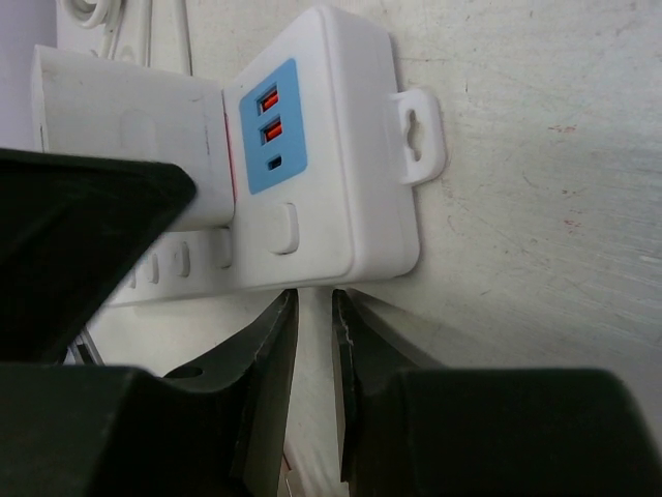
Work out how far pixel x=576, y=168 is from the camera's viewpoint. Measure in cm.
9.1cm
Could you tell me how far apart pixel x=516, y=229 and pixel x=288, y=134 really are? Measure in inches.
2.7in
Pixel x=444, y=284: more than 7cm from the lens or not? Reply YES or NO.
YES
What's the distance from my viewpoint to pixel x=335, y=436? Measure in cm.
16.0cm
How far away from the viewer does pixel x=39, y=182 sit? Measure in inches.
4.0in
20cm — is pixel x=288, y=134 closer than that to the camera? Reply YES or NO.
YES
